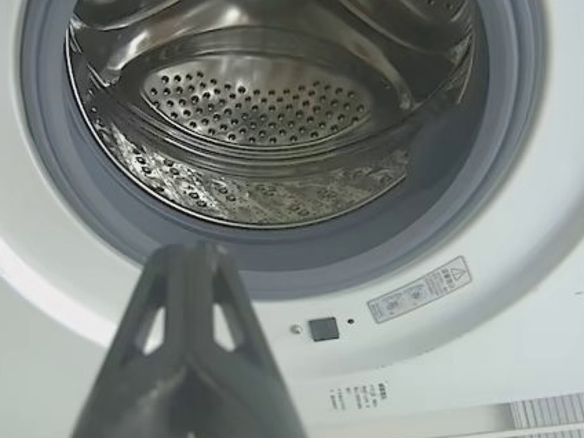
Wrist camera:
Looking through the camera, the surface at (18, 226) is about 50.2 cm away.
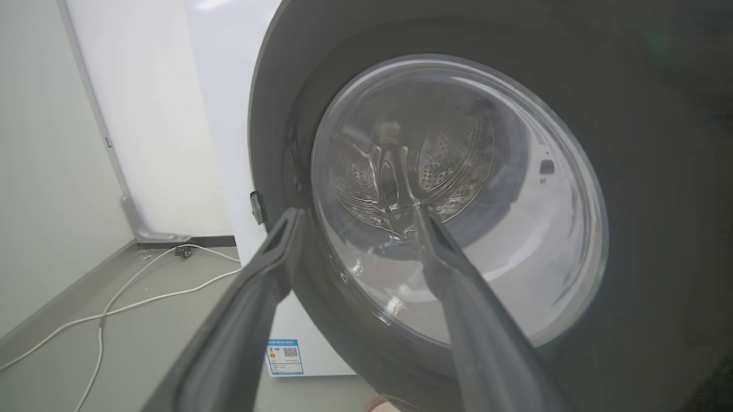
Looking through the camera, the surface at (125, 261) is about 104.5 cm away.
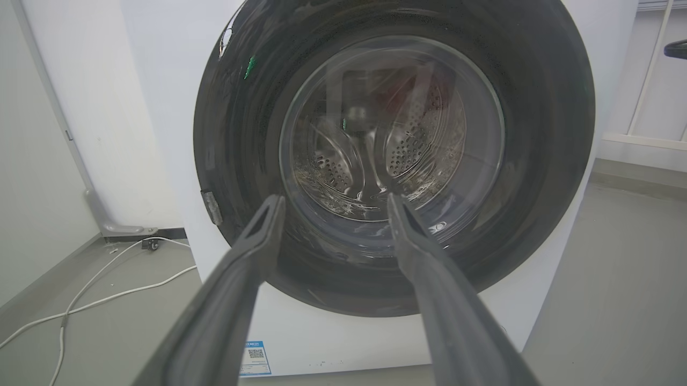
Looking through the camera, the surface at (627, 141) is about 134.2 cm away.
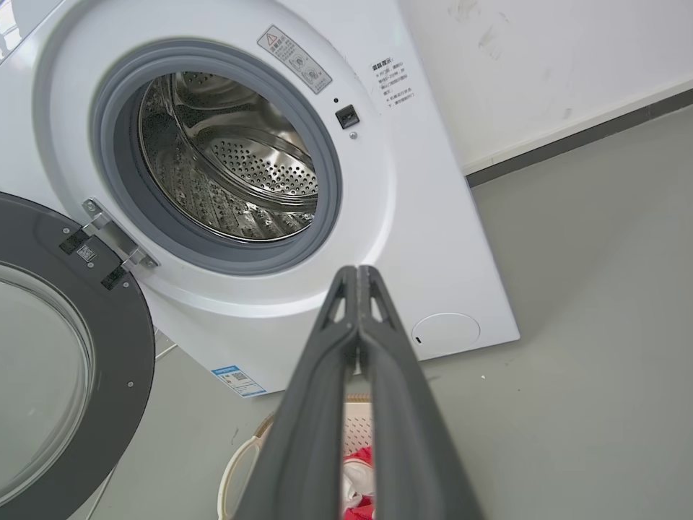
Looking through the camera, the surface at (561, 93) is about 87.3 cm away.
